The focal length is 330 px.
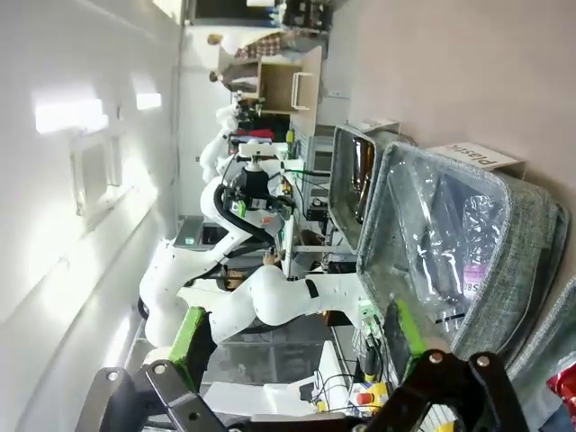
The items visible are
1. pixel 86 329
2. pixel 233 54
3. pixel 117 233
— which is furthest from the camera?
pixel 233 54

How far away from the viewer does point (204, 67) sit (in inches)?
182.90

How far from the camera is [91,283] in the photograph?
238.4cm

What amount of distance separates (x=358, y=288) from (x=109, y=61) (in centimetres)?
303.5

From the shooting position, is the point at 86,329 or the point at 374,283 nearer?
the point at 374,283

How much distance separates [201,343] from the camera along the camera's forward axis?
120mm

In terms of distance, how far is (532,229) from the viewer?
0.22 meters

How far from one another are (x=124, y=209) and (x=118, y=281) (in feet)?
2.46

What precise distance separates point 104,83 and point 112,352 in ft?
8.30

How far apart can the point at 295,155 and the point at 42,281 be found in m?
2.02

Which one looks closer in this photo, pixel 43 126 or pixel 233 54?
pixel 43 126

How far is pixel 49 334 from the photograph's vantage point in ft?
5.59

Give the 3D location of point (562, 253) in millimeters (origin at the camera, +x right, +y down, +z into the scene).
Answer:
(259, 29, 230)

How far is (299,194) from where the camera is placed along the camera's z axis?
7.289 ft

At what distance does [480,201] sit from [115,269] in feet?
10.57

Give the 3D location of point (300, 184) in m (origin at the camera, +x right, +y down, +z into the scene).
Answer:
(0.072, -0.254, 2.112)

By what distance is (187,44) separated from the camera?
4482 millimetres

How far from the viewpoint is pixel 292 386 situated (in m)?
1.16

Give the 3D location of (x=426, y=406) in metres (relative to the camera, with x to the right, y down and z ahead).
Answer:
(0.038, 0.050, 0.074)

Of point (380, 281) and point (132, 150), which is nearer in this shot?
point (380, 281)

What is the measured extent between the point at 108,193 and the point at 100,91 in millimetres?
956

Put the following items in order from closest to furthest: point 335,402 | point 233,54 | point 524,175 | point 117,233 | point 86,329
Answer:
1. point 524,175
2. point 335,402
3. point 86,329
4. point 117,233
5. point 233,54

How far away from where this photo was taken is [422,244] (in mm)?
491
